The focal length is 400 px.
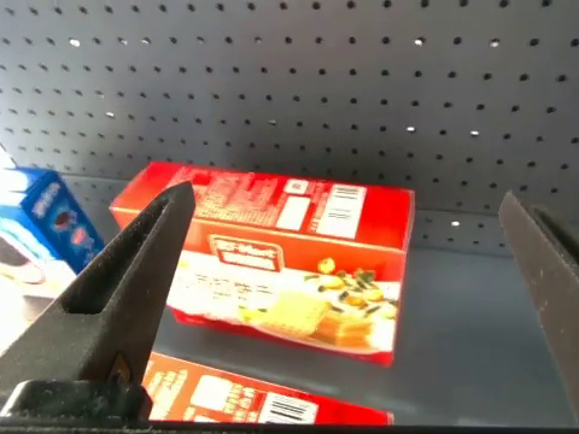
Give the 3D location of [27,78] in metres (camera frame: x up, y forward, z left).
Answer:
(0.142, 0.420, 0.268)

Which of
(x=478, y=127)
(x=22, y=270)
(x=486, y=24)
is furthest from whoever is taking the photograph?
(x=22, y=270)

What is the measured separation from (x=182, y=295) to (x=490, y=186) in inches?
11.38

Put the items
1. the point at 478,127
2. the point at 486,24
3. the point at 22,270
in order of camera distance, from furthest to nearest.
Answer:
the point at 22,270 → the point at 478,127 → the point at 486,24

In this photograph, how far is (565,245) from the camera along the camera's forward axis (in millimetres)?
95

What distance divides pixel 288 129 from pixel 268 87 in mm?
43

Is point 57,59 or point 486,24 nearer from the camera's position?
point 486,24

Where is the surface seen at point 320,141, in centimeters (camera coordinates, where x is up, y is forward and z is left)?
(7.0, 36.7, -2.9)

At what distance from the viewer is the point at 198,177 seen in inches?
11.81

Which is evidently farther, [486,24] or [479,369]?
[479,369]

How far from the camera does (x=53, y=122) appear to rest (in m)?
0.455

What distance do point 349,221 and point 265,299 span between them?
0.099 meters

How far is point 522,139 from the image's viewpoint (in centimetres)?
30.5

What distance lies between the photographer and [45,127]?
1.525 ft

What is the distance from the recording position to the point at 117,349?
0.082 meters

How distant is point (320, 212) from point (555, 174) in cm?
21.5

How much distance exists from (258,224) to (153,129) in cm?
22.4

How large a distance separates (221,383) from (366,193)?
149 millimetres

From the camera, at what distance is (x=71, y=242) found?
0.369 m

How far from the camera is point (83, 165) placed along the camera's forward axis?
0.494 m

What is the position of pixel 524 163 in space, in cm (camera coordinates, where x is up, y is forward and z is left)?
(4.5, 31.8, -19.7)

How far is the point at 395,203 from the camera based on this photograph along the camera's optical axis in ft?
0.835

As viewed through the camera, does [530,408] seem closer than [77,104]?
Yes
